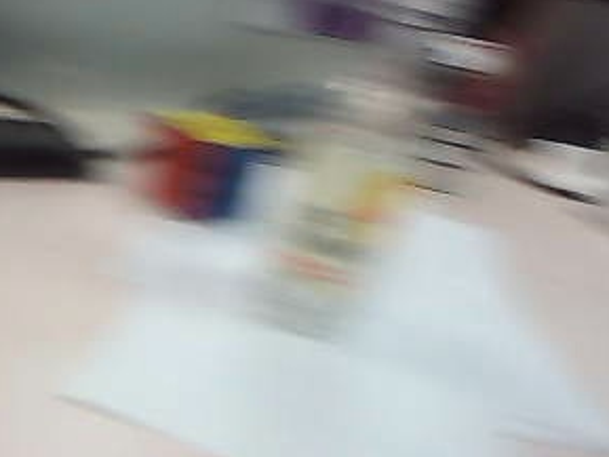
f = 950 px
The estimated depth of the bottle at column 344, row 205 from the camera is 20.0 inches.
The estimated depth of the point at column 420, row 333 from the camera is 23.2 inches.
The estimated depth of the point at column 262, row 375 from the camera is 19.1 inches.
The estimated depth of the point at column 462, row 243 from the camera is 30.1 inches.
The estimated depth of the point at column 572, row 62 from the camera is 46.0 inches.
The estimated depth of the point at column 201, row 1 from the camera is 32.2 inches.
